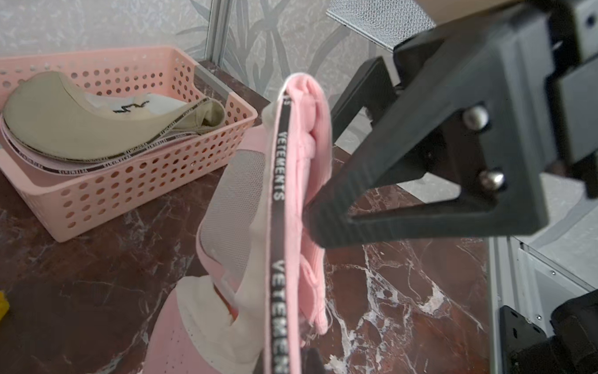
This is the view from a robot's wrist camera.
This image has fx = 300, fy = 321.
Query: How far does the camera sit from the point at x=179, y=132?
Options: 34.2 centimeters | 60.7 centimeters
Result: 34.2 centimeters
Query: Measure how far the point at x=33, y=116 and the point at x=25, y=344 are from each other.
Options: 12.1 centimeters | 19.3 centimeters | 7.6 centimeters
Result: 19.3 centimeters
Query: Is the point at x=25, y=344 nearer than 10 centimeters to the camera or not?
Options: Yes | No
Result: No
